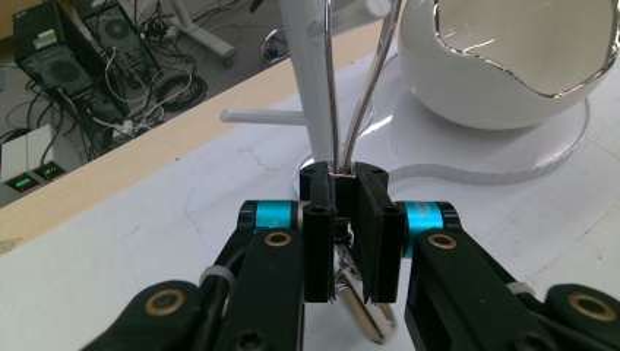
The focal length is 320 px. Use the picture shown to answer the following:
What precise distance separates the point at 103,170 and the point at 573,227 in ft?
1.310

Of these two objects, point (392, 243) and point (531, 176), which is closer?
point (392, 243)

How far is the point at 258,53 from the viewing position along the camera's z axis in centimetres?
148.4

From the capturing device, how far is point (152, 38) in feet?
5.225

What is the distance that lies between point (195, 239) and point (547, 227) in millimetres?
247

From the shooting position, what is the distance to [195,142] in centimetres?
32.1

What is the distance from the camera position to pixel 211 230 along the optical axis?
24.0 centimetres

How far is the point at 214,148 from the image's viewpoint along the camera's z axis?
0.289 meters

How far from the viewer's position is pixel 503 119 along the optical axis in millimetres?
205

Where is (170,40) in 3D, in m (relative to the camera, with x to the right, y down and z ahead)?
(-0.728, -0.706, 1.643)

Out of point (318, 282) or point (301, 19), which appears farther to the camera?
point (301, 19)

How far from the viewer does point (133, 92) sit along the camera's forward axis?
1422 mm

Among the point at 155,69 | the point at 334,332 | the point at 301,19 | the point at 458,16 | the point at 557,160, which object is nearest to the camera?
the point at 301,19

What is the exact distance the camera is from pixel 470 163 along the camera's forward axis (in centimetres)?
23.1

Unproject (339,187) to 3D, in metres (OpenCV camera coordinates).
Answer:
(0.009, 0.004, 0.093)

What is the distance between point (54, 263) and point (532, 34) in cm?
40.4

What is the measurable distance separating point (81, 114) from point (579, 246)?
1.512m

